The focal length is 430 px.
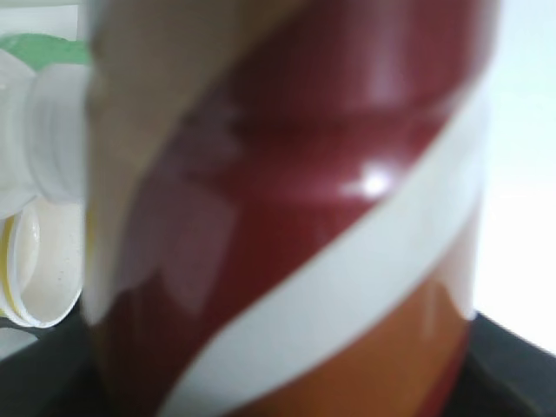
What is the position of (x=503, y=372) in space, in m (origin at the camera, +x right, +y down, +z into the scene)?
(0.035, 0.028, 0.066)

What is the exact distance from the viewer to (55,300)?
0.681ft

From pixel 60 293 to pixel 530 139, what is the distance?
1.454 feet

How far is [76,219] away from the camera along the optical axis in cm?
22.7

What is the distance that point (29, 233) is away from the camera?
8.36 inches

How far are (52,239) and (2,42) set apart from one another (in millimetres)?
144

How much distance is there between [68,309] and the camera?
21.2 cm

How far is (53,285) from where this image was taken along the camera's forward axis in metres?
0.213

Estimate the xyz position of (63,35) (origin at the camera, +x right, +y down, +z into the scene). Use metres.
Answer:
(-0.159, -0.116, 0.316)

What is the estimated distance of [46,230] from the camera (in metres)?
0.221

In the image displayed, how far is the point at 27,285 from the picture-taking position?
0.199 m

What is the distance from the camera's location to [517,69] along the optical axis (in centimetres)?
42.3

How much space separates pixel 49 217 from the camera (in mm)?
220

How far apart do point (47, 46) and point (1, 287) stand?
17.0 centimetres

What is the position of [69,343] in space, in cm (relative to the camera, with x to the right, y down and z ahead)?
(-3.6, 2.6, 7.4)
